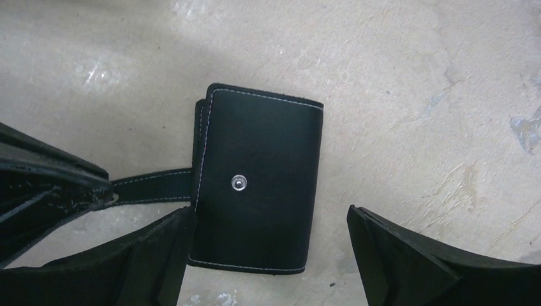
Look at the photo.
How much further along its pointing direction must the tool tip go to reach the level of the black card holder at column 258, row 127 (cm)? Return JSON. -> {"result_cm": 3.7}
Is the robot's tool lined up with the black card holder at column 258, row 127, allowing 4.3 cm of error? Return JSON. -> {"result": true}
